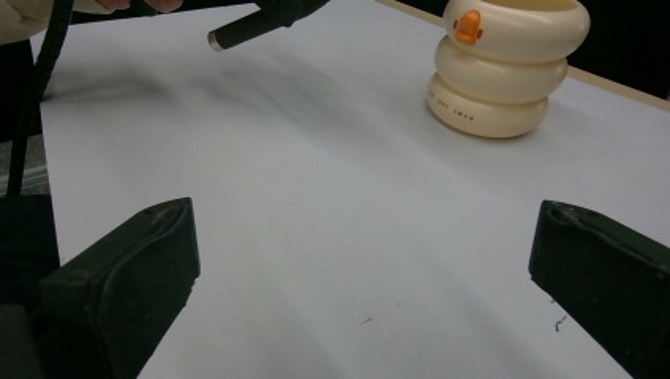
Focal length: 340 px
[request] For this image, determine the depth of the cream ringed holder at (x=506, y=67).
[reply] Roughly 24.7 centimetres.
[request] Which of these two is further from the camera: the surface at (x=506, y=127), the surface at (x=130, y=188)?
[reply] The surface at (x=506, y=127).
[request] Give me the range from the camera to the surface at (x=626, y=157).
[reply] Roughly 27.6 centimetres.
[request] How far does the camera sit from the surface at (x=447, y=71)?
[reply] Roughly 27.4 centimetres.
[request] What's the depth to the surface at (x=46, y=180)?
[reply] Roughly 26.0 centimetres.
